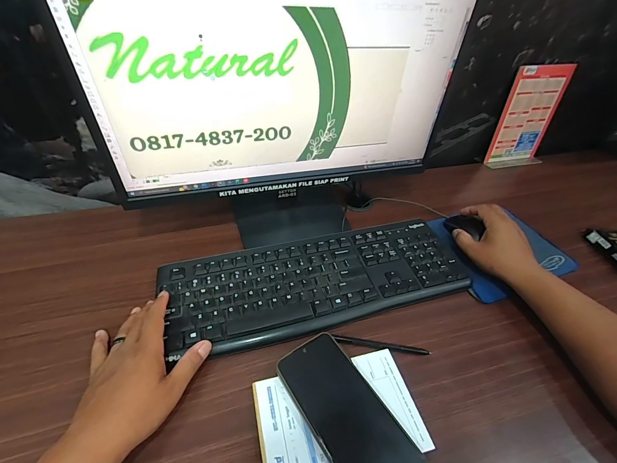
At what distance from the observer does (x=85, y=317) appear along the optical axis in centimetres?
39.2

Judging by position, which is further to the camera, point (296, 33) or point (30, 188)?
point (30, 188)

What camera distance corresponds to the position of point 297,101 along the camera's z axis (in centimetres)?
41.0

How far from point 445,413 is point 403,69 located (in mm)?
439

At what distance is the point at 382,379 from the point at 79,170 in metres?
0.58

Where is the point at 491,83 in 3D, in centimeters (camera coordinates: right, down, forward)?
(38.4, -30.9, 63.2)

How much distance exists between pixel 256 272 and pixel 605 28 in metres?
0.84

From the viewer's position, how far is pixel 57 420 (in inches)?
12.34

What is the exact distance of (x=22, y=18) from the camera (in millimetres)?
378

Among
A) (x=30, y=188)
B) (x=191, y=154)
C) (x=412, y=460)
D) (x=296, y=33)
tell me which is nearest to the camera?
(x=412, y=460)

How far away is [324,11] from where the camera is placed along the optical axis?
34.9 cm

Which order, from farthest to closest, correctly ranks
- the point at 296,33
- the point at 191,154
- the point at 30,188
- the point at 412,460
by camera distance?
the point at 30,188
the point at 191,154
the point at 296,33
the point at 412,460

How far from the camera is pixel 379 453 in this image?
0.956ft

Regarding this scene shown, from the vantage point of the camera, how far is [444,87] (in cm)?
45.6

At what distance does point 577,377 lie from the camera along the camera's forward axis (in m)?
0.36

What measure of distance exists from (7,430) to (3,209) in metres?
0.40

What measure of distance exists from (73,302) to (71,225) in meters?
0.17

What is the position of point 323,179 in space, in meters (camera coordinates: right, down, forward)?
(0.024, -0.087, 0.503)

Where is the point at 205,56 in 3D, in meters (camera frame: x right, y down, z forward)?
(-0.117, -0.199, 0.344)

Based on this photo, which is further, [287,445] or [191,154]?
[191,154]

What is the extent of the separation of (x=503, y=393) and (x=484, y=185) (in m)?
0.53

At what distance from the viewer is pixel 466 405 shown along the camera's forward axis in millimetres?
342

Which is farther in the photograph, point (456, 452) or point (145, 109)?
point (145, 109)
